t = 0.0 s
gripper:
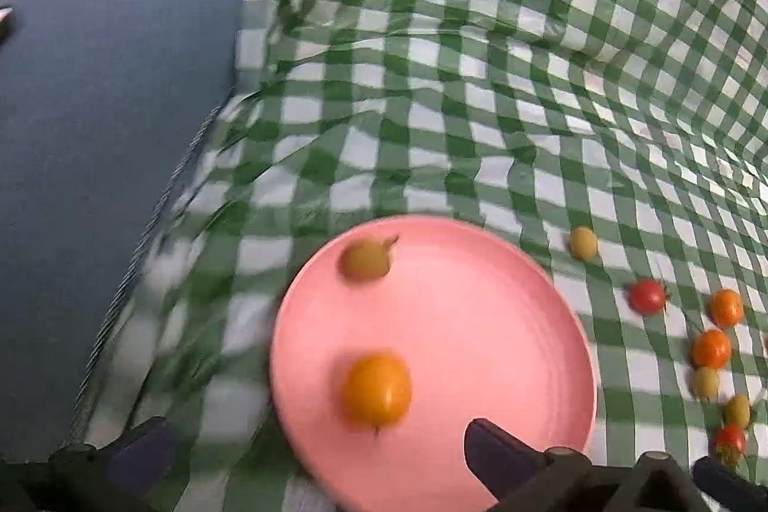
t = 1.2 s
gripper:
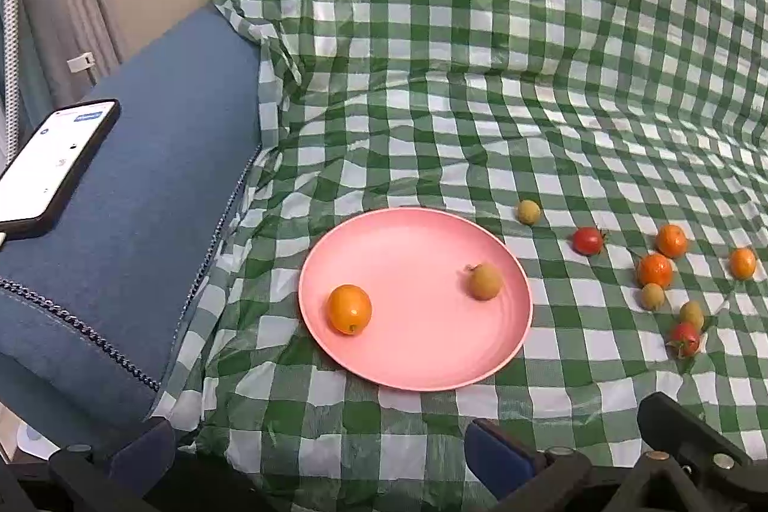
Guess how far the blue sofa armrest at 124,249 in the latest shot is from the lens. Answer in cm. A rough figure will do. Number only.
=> 29
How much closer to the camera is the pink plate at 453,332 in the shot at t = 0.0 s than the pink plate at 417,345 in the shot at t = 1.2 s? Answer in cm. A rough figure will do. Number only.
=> 9
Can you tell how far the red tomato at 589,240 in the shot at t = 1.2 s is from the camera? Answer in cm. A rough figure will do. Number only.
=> 40
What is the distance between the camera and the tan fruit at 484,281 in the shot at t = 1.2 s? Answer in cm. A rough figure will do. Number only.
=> 38
